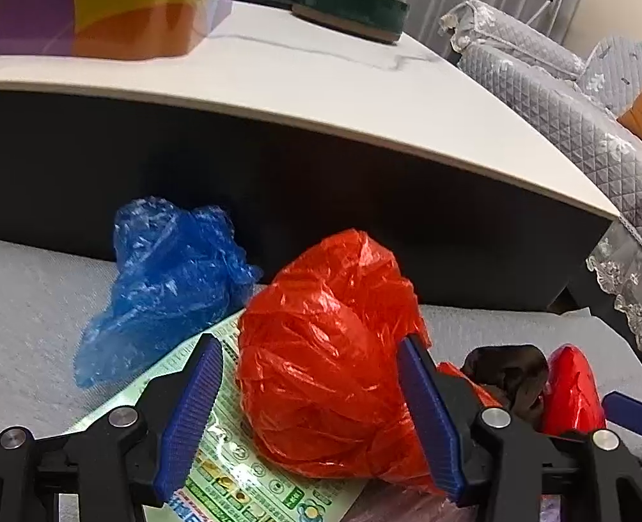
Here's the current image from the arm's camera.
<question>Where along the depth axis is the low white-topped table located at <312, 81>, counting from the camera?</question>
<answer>Close to 20.5 centimeters.</answer>
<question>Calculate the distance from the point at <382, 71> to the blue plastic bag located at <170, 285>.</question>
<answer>Looks like 23.2 centimeters.</answer>
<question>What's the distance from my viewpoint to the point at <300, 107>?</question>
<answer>I'd estimate 16.8 centimeters.</answer>
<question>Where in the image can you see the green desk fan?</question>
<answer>I'd need a view that shows the green desk fan, and this one doesn't.</answer>
